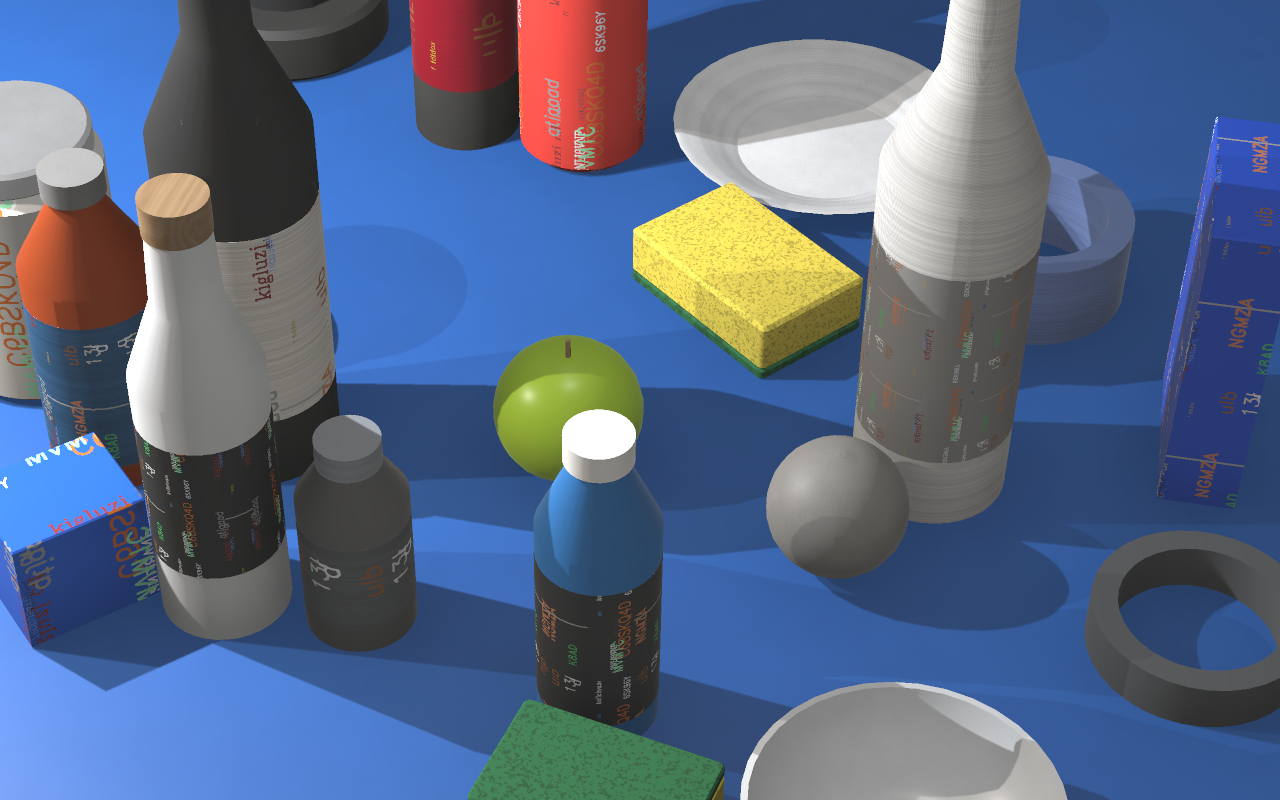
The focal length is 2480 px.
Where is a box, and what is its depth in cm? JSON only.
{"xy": [71, 540], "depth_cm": 110.5}
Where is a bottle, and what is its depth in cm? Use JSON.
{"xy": [83, 304], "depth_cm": 113.0}
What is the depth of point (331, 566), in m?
1.096
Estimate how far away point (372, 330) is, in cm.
130.1
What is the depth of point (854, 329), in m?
1.304
